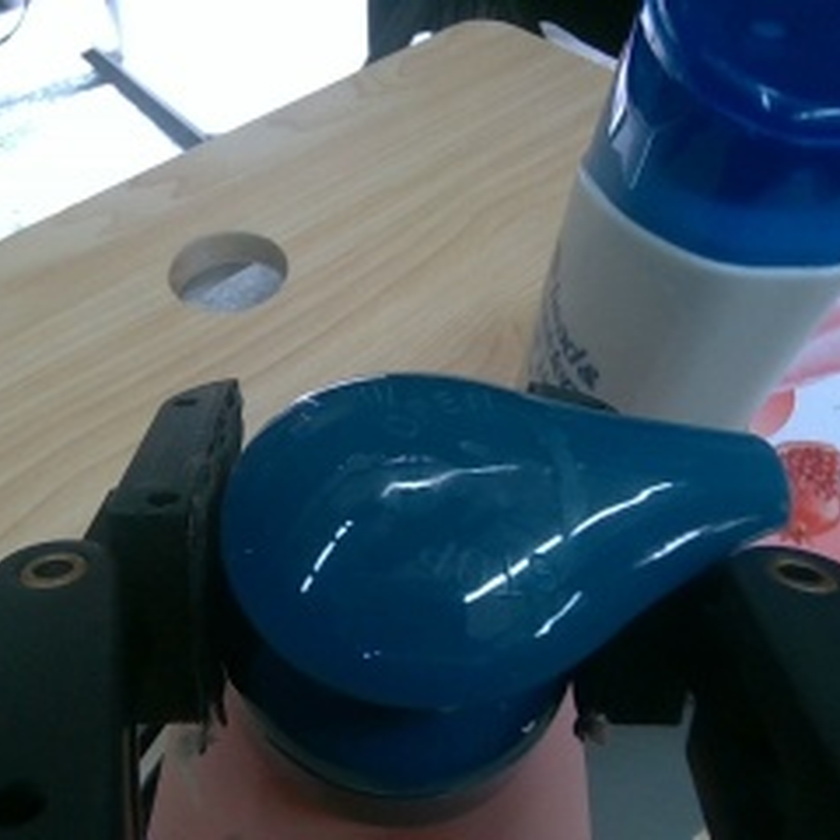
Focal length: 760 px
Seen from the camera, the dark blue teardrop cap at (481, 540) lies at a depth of 0.07 meters.
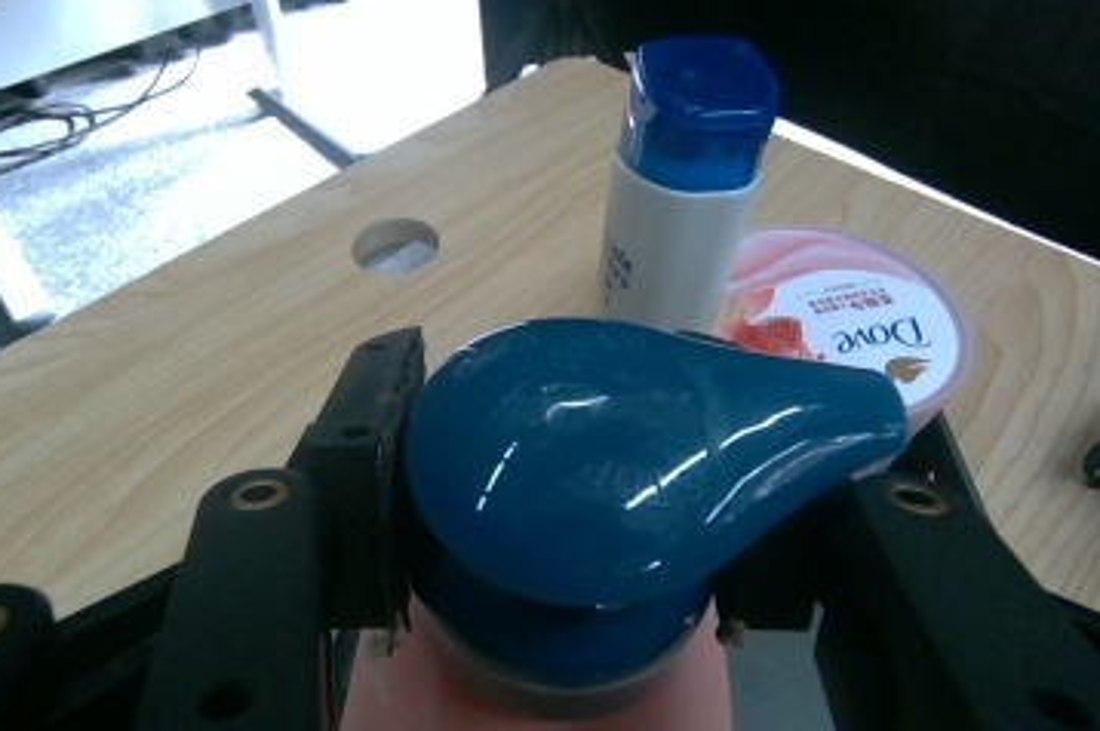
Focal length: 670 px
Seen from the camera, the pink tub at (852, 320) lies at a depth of 0.23 meters.
